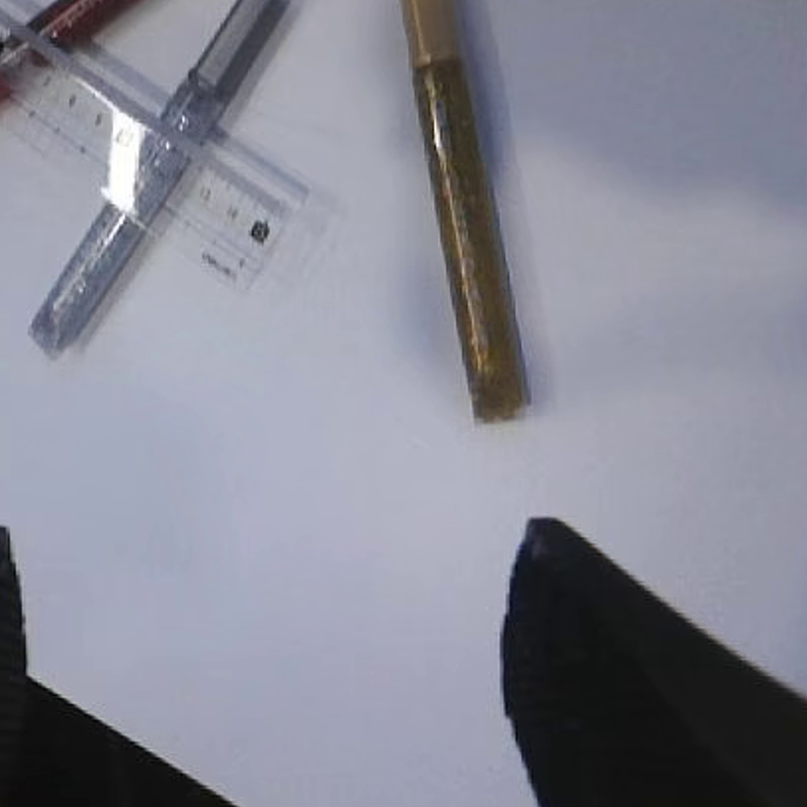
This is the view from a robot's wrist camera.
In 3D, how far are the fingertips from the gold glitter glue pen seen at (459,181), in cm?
16.6 centimetres.
